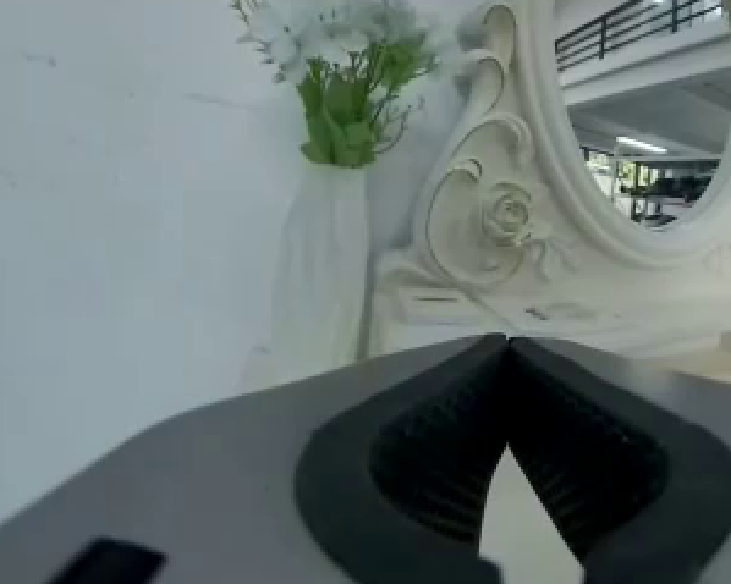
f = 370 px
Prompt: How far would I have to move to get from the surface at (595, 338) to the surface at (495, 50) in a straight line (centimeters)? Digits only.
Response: 30.4

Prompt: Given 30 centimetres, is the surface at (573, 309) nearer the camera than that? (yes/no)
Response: No

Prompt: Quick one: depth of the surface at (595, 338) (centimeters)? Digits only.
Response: 29.3

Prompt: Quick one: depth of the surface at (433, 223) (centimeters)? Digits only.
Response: 35.9

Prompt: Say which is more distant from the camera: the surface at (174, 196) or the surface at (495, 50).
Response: surface at (174, 196)

